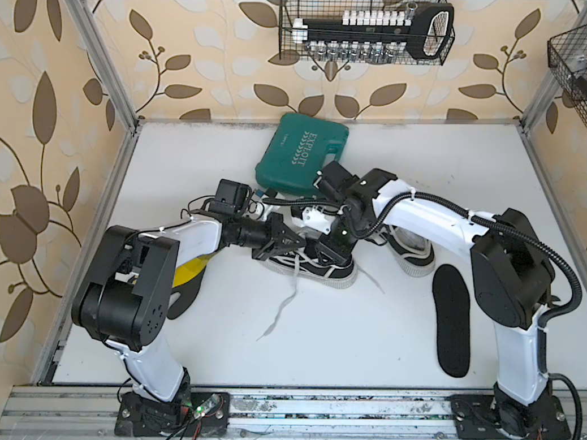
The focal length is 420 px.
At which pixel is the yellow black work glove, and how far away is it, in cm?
(187, 280), 89.8 cm
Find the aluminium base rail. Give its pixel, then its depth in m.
(44, 429), 0.737 m
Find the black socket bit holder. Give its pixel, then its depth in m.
(427, 30), 0.853 m
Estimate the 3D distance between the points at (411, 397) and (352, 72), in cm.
77.6
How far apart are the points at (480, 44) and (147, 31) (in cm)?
84.6
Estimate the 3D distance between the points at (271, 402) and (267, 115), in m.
0.737
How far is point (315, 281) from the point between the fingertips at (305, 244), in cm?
8.4
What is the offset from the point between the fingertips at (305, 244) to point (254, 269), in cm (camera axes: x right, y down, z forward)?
-11.3, 6.3, 3.9
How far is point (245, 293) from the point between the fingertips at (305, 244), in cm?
17.4
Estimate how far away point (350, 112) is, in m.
1.246
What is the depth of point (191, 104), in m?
1.216
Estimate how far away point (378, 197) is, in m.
0.646
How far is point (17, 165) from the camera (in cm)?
79.7
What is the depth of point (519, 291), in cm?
51.6
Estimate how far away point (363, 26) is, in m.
0.840
